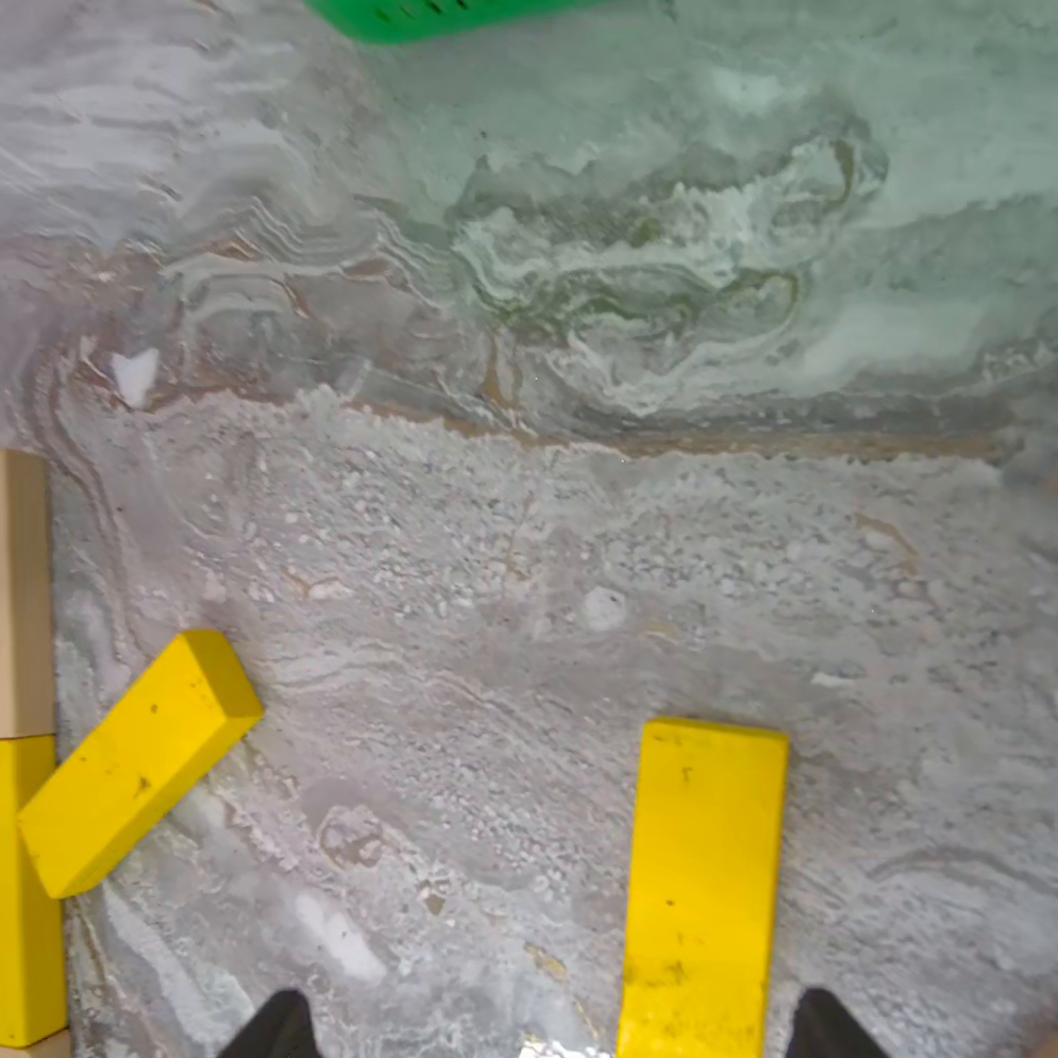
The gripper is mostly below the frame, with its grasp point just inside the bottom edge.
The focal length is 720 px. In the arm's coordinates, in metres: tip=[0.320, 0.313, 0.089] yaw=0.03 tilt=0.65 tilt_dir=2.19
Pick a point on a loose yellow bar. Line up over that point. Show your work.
Loose yellow bar: pixel (698, 949)
Spot straight below the gripper: (660, 899)
Gap right in the picture ≈ 0.008 m
Gap up in the picture ≈ -0.008 m
Picture right, in the arm's axes = (cos(yaw), sin(yaw)) = (cos(0.03), sin(0.03)) = (1.000, 0.030)
Picture up, in the arm's axes = (-sin(yaw), cos(yaw)) = (-0.030, 1.000)
Move = gap right × picture right + gap up × picture up = 0.008 × (1.000, 0.030) + (-0.008) × (-0.030, 1.000) = (0.008, -0.008) m
Target = tip + move = (0.320, 0.313) + (0.008, -0.008) = (0.328, 0.305) m
Length of the move = √(0.008² + (-0.008)²) = 0.011 m
Lined up before moving (within 0.02 m)? 0.011 < 0.02, so yes
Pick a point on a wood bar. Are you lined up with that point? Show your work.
Wood bar: pixel (1, 598)
Spot straight below the gripper: (660, 899)
Gap right in the picture ≈ -0.218 m
Gap up in the picture ≈ 0.067 m
Picture right, in the arm's axes = (cos(yaw), sin(yaw)) = (cos(0.03), sin(0.03)) = (1.000, 0.030)
Picture up, in the arm's axes = (-sin(yaw), cos(yaw)) = (-0.030, 1.000)
Move = gap right × picture right + gap up × picture up = -0.218 × (1.000, 0.030) + 0.067 × (-0.030, 1.000) = (-0.220, 0.060) m
Target = tip + move = (0.320, 0.313) + (-0.220, 0.060) = (0.100, 0.373) m
Length of the move = √((-0.220)² + 0.060²) = 0.228 m
Lined up (within 0.02 m)? 0.228 ≥ 0.02, so no
